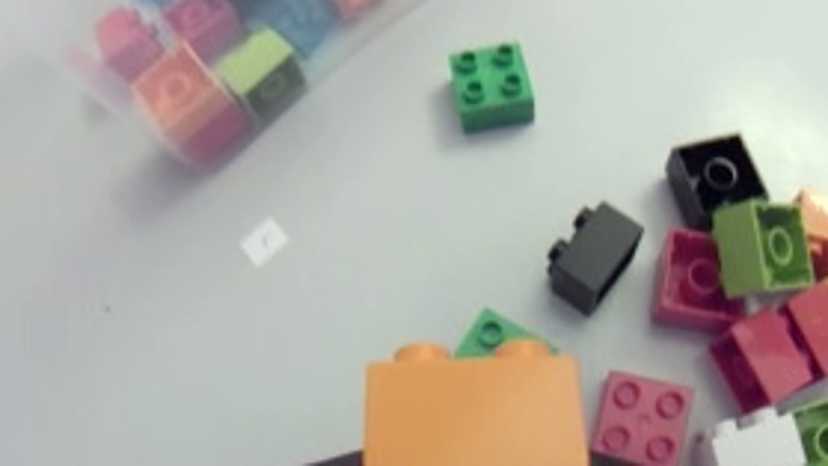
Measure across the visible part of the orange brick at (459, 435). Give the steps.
Physical size ≈ 3.2 cm
Opposite edges: (364, 441), (583, 429)
Apparent size = √((583 − 364)² + (441 − 429)²) = 219 px
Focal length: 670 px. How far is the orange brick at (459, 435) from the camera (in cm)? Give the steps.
Depth = focal length × physical size ÷ apparent size = 670 × 3.2 ÷ 219 = 9.8 cm
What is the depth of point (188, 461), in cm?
25.5
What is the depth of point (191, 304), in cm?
27.6
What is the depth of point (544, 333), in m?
0.259
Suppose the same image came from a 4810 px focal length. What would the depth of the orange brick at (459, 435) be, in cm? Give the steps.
Depth = focal length × physical size ÷ apparent size = 4810 × 3.2 ÷ 219 = 70.3 cm
